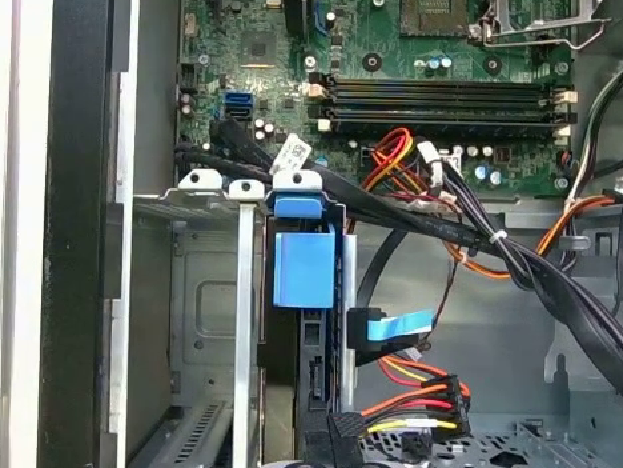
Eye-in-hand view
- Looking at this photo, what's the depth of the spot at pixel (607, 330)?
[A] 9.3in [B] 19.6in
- A
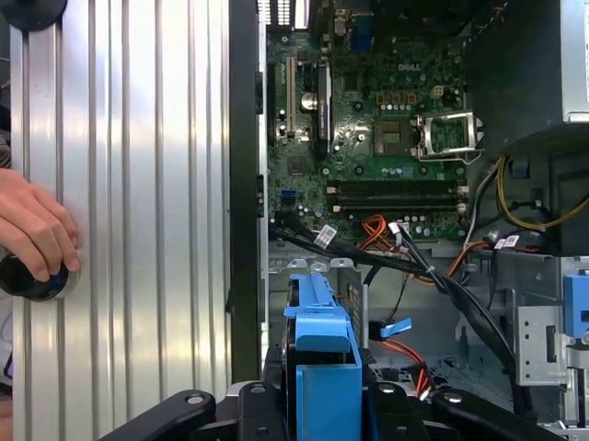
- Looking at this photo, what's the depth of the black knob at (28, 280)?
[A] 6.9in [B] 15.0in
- B
